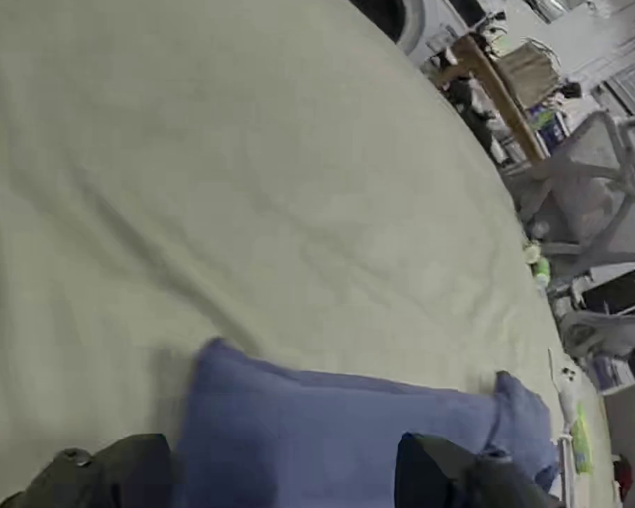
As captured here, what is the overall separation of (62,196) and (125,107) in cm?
6.5

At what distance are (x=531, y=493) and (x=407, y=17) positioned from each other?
54.61 inches

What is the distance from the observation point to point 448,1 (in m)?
1.09

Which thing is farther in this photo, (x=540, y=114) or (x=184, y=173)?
(x=540, y=114)

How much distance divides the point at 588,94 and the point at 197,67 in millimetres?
7365

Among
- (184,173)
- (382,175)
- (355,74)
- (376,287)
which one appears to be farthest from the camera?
(355,74)

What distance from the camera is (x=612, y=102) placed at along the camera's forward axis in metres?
5.65

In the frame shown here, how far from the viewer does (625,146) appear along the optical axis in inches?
39.60

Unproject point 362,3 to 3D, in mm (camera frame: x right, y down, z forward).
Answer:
(159, -803, 1128)

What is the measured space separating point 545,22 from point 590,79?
1191 millimetres

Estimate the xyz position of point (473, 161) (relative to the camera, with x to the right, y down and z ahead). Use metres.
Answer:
(0.372, -0.219, 0.897)

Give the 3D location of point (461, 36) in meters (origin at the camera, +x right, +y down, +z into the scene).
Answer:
(0.506, -0.743, 1.198)

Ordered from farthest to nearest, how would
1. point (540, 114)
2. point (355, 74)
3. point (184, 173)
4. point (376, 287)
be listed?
1. point (540, 114)
2. point (355, 74)
3. point (376, 287)
4. point (184, 173)

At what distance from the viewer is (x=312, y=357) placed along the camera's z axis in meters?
0.20

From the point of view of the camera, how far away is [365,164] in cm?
36.2

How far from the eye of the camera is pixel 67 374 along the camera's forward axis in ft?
0.36

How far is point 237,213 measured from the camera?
205mm

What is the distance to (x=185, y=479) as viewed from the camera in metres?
0.12

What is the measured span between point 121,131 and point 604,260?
1464 mm

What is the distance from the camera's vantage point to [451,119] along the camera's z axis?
3.143ft

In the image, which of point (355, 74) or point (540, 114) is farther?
point (540, 114)

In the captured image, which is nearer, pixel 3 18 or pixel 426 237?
pixel 3 18

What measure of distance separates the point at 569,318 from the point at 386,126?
1.86 metres
